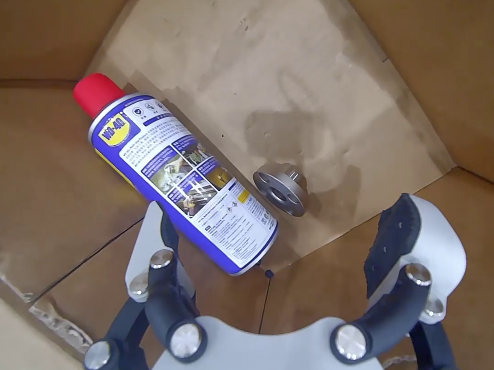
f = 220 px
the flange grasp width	5.0cm
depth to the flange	17.8cm
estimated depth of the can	15.6cm
